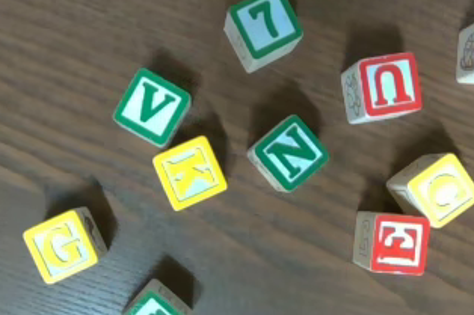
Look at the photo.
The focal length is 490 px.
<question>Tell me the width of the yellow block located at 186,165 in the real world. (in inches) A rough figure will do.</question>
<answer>1 inch</answer>
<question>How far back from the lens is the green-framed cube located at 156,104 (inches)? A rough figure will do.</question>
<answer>10 inches</answer>
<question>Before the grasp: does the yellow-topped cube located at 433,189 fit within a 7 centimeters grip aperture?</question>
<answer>yes</answer>
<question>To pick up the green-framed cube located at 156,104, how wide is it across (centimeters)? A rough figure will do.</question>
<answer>3 centimeters</answer>
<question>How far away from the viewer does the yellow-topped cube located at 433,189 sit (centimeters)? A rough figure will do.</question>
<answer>25 centimeters</answer>
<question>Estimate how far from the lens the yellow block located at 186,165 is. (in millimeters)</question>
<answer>249 millimeters</answer>
